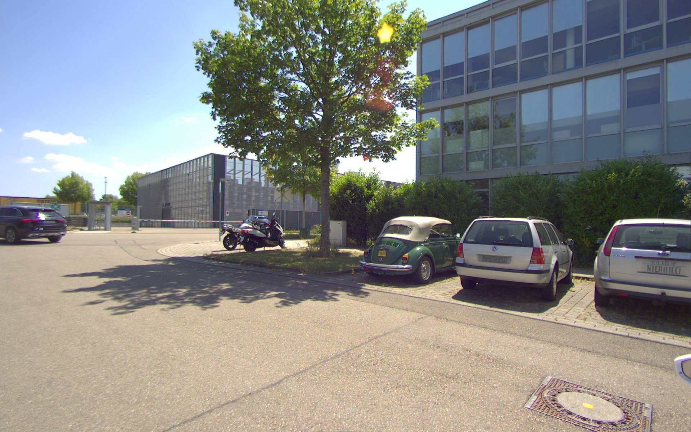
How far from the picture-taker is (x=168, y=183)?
180 ft

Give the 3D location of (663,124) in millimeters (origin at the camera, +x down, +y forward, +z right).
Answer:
(-3212, 12632, 11243)

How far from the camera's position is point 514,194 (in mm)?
12528

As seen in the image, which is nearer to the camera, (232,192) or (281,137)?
(281,137)

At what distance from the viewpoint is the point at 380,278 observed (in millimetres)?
7962

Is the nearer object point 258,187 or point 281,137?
point 281,137

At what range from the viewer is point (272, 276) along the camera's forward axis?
7.94 m

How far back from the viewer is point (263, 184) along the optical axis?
1936 inches

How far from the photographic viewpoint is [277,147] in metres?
13.3

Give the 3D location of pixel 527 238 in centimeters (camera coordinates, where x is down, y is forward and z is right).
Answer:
(32, 607, 307)

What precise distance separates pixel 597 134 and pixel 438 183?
6.58m

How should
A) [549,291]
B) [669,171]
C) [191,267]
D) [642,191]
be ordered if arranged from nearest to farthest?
[549,291] → [191,267] → [642,191] → [669,171]

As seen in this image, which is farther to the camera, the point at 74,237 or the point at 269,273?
the point at 74,237

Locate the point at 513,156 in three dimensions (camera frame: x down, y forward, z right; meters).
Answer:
(-2.70, 15.86, 7.39)

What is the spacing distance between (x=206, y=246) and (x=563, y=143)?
1491 centimetres

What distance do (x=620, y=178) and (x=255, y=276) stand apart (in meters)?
10.3

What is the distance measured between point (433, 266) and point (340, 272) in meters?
2.21

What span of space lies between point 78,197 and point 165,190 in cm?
3699

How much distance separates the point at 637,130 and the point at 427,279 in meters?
11.2

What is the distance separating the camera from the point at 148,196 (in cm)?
6236

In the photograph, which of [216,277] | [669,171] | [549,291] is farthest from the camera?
[669,171]

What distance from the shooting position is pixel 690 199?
862cm

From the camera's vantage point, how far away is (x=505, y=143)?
52.4 feet
